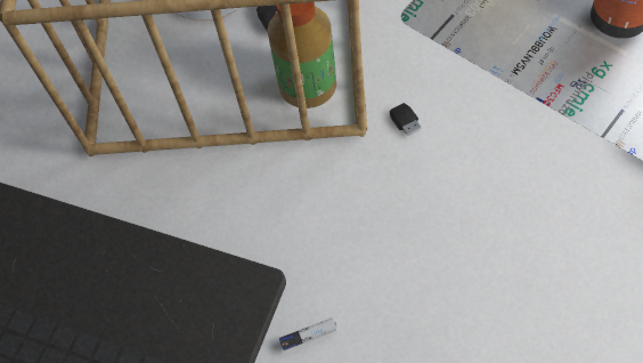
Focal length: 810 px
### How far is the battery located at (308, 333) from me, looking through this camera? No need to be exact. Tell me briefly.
Maybe 617 mm.

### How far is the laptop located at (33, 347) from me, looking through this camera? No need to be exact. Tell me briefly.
Maybe 626 mm.

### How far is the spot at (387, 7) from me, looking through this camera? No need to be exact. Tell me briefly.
Maybe 777 mm.

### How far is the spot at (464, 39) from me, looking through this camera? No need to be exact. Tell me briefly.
Maybe 751 mm.

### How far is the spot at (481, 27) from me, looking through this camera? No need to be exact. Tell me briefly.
Maybe 756 mm.

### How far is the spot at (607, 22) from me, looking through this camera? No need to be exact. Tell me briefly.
Maybe 729 mm.

